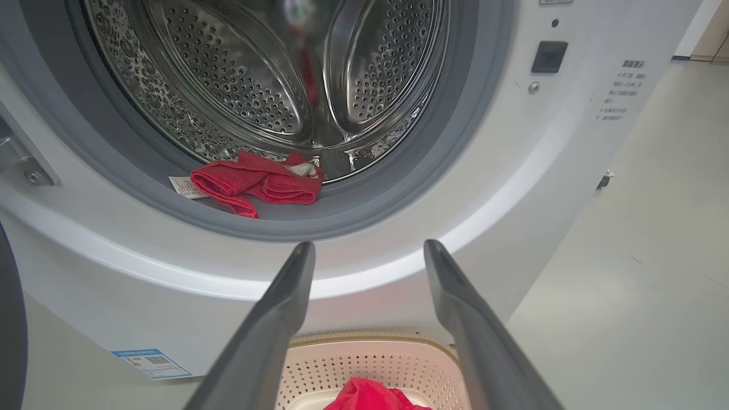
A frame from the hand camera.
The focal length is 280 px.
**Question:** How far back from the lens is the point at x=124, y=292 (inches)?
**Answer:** Maybe 9.9 inches.

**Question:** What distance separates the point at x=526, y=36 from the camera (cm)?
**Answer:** The point at x=526, y=36 sits about 16.5 centimeters away.

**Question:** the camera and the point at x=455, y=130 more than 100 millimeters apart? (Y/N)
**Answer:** Y

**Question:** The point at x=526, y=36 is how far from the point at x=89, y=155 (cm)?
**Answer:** Approximately 30.0 centimeters.

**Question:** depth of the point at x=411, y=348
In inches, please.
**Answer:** 13.9 inches, roughly.

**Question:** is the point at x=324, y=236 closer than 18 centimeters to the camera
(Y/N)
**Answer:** N

